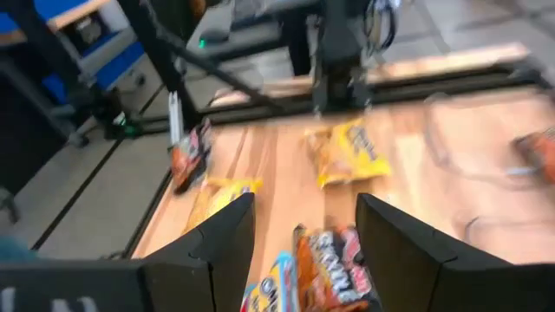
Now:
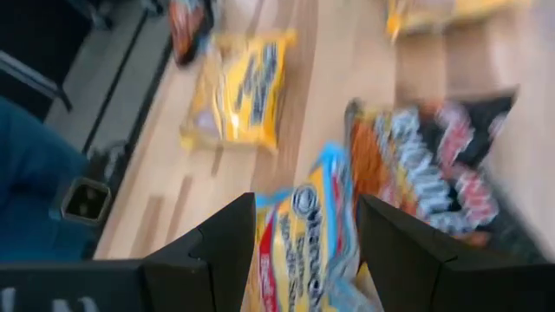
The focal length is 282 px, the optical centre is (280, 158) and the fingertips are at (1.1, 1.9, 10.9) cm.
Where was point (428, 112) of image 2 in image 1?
[338, 233]
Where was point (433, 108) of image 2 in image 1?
[340, 231]
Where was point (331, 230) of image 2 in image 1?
[284, 302]
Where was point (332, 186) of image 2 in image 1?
[284, 276]
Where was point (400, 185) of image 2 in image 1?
[323, 275]
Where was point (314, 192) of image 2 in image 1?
[273, 280]
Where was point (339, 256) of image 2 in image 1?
out of view
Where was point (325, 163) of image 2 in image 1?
[280, 262]
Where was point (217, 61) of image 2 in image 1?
[207, 194]
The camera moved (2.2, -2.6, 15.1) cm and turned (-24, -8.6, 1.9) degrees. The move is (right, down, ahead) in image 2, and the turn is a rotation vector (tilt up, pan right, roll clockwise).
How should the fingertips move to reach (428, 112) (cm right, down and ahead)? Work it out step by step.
Same point in image 1: (338, 233)
Lens distortion: small
With the camera's turn undone = (338, 233) rotated by (24, 8.6, -1.9) degrees = (383, 110)
Disparity in x = 383 − 428 = -45 px
Pixels from centre = 383 − 280 = 103 px
Depth = (focal length × move right − pixels from centre × move ahead) / disparity = (282 × 2.2 − 103 × 15.1) / (-45) = (620.4 − 1555.3) / (-45) = -934.9 / (-45) = 20.8 cm
Right of the camera ≈ 11.0 cm
Down from the camera ≈ -3.5 cm
Offset = (right, down, depth) − fingertips = (11.0, -3.5, 20.8) − (1.1, 1.9, 10.9) = (9.9, -5.4, 9.9) cm
Between the fingers? no
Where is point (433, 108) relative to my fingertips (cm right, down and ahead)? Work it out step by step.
Same point in image 1: (340, 231)
Lens distortion: small
With the camera's turn undone = (340, 231) rotated by (24, 8.6, -1.9) degrees = (386, 108)
Disparity in x = 386 − 433 = -47 px
Pixels from centre = 386 − 280 = 106 px
Depth = (focal length × move right − pixels from centre × move ahead) / disparity = (282 × 2.2 − 106 × 15.1) / (-47) = (620.4 − 1600.6) / (-47) = -980.2 / (-47) = 20.9 cm
Right of the camera = (x − centre x) × depth / focal length = (433 − 280) × 20.9 / 282 = 11.3 cm
Down from the camera = (y − centre y) × depth / focal length = (108 − 158) × 20.9 / 282 = -3.7 cm
Offset = (right, down, depth) − fingertips = (11.3, -3.7, 20.9) − (1.1, 1.9, 10.9) = (10.2, -5.6, 10.0) cm
Between the fingers? no
